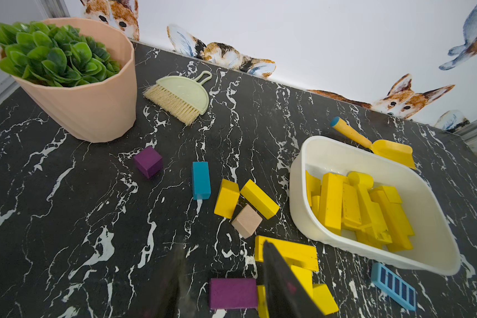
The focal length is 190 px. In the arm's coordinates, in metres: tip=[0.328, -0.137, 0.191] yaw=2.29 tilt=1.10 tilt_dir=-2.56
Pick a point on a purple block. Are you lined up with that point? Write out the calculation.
Purple block: at (233, 293)
Spot straight below the gripper: (189, 273)
Gap right in the picture ≈ 0.053 m
Gap up in the picture ≈ -0.020 m
Picture right, in the arm's axes = (cos(yaw), sin(yaw)) = (cos(2.29), sin(2.29)) = (-0.659, 0.752)
Picture up, in the arm's axes = (-sin(yaw), cos(yaw)) = (-0.752, -0.659)
Move = gap right × picture right + gap up × picture up = 0.053 × (-0.659, 0.752) + (-0.020) × (-0.752, -0.659) = (-0.020, 0.053) m
New position = tip + move = (0.328, -0.137) + (-0.020, 0.053) = (0.308, -0.084) m
Distance to move = √((-0.020)² + 0.053²) = 0.057 m
Lined up (within 0.02 m)? 0.057 ≥ 0.02, so no
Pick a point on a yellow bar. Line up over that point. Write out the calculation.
Yellow bar: at (260, 201)
Spot straight below the gripper: (189, 273)
Gap right in the picture ≈ 0.096 m
Gap up in the picture ≈ 0.086 m
Picture right, in the arm's axes = (cos(yaw), sin(yaw)) = (cos(2.29), sin(2.29)) = (-0.659, 0.752)
Picture up, in the arm's axes = (-sin(yaw), cos(yaw)) = (-0.752, -0.659)
Move = gap right × picture right + gap up × picture up = 0.096 × (-0.659, 0.752) + 0.086 × (-0.752, -0.659) = (-0.128, 0.016) m
New position = tip + move = (0.328, -0.137) + (-0.128, 0.016) = (0.200, -0.121) m
Distance to move = √((-0.128)² + 0.016²) = 0.129 m
Lined up before moving (within 0.02 m)? 0.129 ≥ 0.02, so no
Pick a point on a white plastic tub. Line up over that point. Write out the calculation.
White plastic tub: at (325, 155)
Spot straight below the gripper: (189, 273)
Gap right in the picture ≈ 0.229 m
Gap up in the picture ≈ 0.173 m
Picture right, in the arm's axes = (cos(yaw), sin(yaw)) = (cos(2.29), sin(2.29)) = (-0.659, 0.752)
Picture up, in the arm's axes = (-sin(yaw), cos(yaw)) = (-0.752, -0.659)
Move = gap right × picture right + gap up × picture up = 0.229 × (-0.659, 0.752) + 0.173 × (-0.752, -0.659) = (-0.281, 0.058) m
New position = tip + move = (0.328, -0.137) + (-0.281, 0.058) = (0.047, -0.079) m
Distance to move = √((-0.281)² + 0.058²) = 0.287 m
Lined up before moving (within 0.02 m)? 0.287 ≥ 0.02, so no
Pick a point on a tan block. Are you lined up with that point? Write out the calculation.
Tan block: at (247, 220)
Spot straight below the gripper: (189, 273)
Gap right in the picture ≈ 0.071 m
Gap up in the picture ≈ 0.057 m
Picture right, in the arm's axes = (cos(yaw), sin(yaw)) = (cos(2.29), sin(2.29)) = (-0.659, 0.752)
Picture up, in the arm's axes = (-sin(yaw), cos(yaw)) = (-0.752, -0.659)
Move = gap right × picture right + gap up × picture up = 0.071 × (-0.659, 0.752) + 0.057 × (-0.752, -0.659) = (-0.090, 0.016) m
New position = tip + move = (0.328, -0.137) + (-0.090, 0.016) = (0.238, -0.121) m
Distance to move = √((-0.090)² + 0.016²) = 0.091 m
Lined up (within 0.02 m)? 0.091 ≥ 0.02, so no
